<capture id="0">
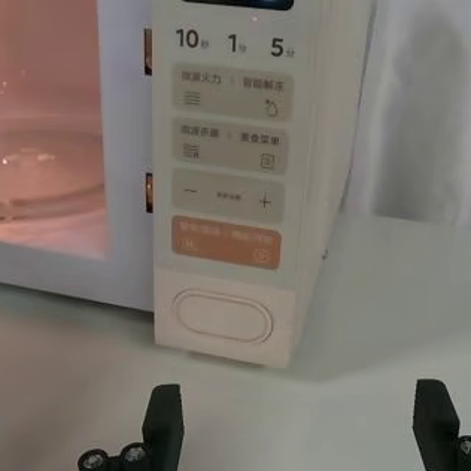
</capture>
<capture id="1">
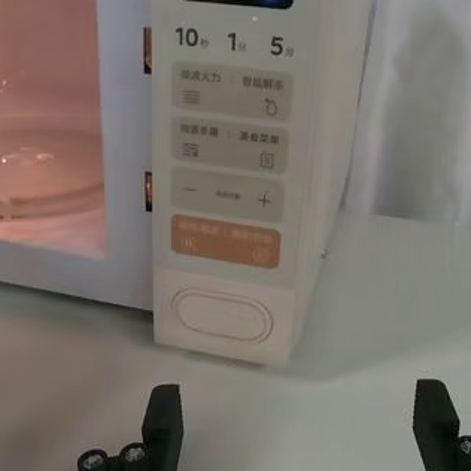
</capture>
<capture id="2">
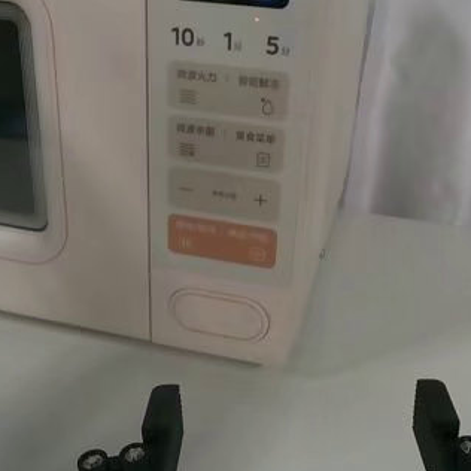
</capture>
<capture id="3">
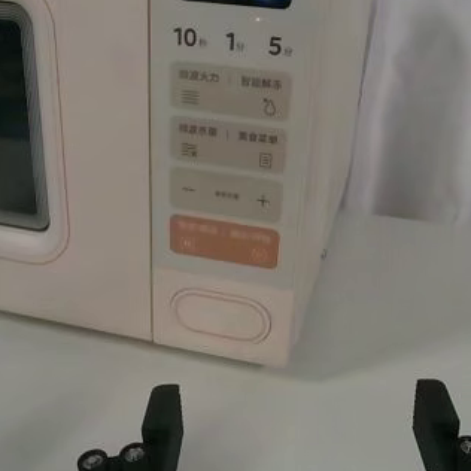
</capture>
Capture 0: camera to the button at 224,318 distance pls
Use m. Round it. 0.33m.
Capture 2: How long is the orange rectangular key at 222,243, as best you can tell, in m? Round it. 0.06m.
